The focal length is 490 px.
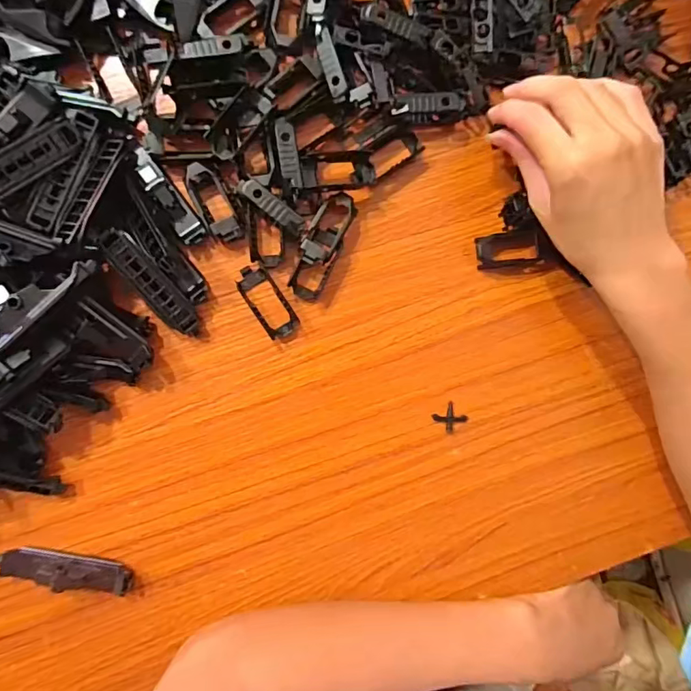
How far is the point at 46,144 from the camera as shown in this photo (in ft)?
0.897

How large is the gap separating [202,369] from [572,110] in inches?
10.37

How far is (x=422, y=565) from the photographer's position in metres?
0.332

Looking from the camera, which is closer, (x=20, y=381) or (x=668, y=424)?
(x=20, y=381)

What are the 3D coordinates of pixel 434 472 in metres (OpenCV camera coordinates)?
(0.061, 0.086, 0.332)

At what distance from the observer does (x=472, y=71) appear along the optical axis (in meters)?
0.317

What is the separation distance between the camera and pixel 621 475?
0.347 meters

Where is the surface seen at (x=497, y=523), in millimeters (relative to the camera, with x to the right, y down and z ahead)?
(104, 122, 336)

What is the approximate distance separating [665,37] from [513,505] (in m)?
0.350

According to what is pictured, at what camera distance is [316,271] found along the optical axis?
325mm

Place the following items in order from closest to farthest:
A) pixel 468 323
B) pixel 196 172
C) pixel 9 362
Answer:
pixel 9 362
pixel 196 172
pixel 468 323

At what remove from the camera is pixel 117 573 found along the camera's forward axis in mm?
303

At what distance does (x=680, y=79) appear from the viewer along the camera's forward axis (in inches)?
13.54

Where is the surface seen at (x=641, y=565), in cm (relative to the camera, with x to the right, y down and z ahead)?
(60.8, 45.1, 100.7)

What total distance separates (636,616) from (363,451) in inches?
21.11

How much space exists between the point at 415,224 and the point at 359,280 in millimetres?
55

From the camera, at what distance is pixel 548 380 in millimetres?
340

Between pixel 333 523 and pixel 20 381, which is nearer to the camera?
pixel 20 381

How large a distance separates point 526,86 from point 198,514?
33.0 centimetres

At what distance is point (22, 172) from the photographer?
0.884 ft

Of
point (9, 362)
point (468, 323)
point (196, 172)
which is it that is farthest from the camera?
point (468, 323)

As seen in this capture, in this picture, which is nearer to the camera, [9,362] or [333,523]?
[9,362]

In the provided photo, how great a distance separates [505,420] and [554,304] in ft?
0.289
